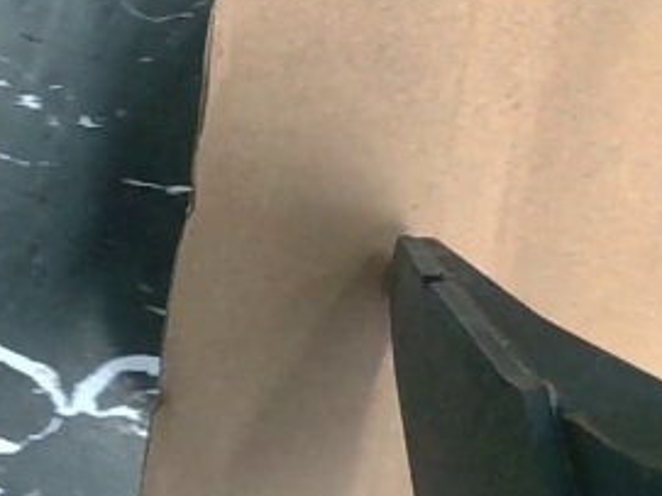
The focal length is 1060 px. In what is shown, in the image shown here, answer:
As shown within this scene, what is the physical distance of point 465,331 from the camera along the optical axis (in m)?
0.108

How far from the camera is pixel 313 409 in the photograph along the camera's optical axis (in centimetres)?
15.6

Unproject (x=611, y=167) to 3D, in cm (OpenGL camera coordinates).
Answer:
(4.5, 1.3, -17.4)

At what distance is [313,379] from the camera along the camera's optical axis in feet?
0.508

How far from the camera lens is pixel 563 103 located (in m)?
0.166

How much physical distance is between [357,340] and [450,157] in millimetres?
30

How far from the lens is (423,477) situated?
0.424 ft

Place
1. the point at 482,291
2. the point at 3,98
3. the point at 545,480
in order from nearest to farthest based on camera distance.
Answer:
the point at 545,480
the point at 482,291
the point at 3,98

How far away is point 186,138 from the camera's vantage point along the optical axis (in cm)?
23.5

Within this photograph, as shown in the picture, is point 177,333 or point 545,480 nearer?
point 545,480

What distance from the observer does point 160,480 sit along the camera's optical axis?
6.05 inches

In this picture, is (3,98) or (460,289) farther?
(3,98)

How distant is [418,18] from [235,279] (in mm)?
45

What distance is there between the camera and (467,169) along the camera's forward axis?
159 mm

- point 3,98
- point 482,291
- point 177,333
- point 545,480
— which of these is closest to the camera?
point 545,480

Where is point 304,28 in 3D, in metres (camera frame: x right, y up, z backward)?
(-0.004, 0.030, -0.143)

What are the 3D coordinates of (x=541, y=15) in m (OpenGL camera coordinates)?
(0.031, 0.035, -0.160)

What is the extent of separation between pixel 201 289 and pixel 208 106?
0.025m

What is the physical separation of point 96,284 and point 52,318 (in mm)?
13

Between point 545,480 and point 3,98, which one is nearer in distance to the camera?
point 545,480

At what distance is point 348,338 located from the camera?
155 mm

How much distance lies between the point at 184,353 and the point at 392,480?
0.039 metres

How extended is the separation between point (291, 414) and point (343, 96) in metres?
0.046
